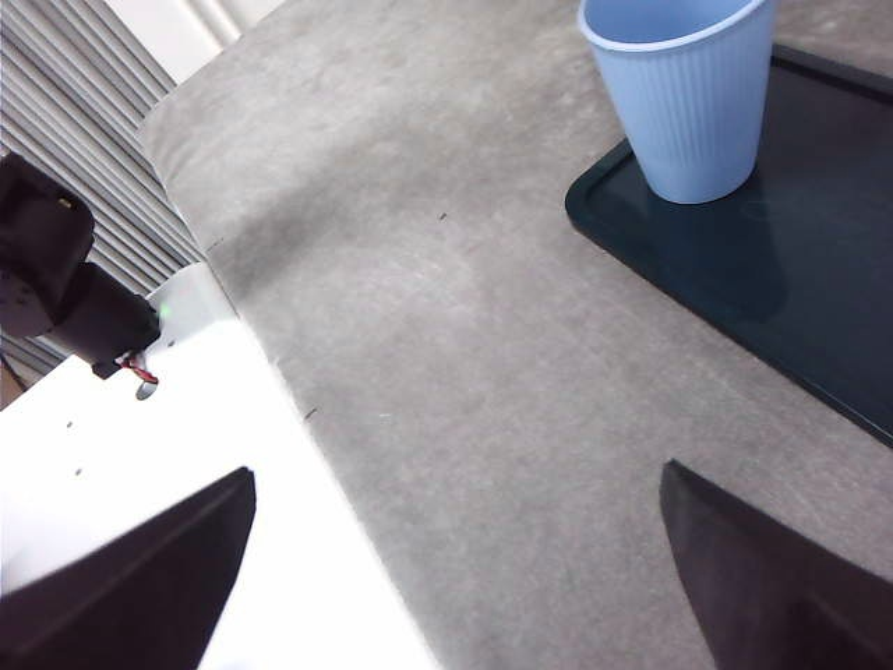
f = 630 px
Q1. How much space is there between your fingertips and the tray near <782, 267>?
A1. ~24.2 cm

